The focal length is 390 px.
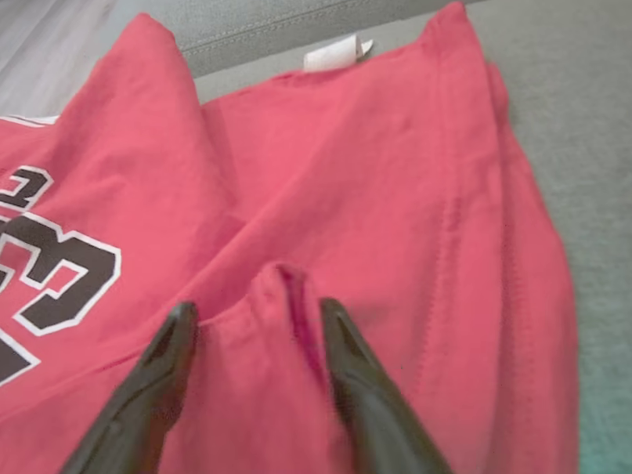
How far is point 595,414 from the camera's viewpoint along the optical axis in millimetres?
95

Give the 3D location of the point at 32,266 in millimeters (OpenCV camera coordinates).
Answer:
(-120, 12, 147)

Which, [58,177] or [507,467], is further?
[58,177]

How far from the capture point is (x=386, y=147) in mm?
151

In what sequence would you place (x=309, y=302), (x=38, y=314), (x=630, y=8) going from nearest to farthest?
(x=309, y=302), (x=38, y=314), (x=630, y=8)

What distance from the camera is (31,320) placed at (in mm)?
124

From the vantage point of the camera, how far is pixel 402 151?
0.150 metres

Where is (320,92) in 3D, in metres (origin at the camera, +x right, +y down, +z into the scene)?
(0.001, -0.068, 0.196)

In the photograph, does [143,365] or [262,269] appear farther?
[262,269]

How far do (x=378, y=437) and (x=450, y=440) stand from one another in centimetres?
2.5

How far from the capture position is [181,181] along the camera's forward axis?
0.142m

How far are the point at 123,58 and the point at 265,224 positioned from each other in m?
0.131

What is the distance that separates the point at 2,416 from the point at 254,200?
10.6cm

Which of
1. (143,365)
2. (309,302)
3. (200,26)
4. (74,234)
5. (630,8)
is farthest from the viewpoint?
(200,26)

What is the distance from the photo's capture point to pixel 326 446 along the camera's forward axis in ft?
0.261

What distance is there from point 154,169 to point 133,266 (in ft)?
0.138

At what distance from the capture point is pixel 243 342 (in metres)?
0.100

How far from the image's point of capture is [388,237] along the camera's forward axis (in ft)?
0.407

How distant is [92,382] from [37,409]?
1.6cm

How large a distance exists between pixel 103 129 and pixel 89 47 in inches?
61.35

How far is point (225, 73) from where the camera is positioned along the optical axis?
25.6 centimetres

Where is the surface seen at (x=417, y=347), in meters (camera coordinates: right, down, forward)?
(0.025, 0.028, 0.100)

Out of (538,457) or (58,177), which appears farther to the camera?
(58,177)
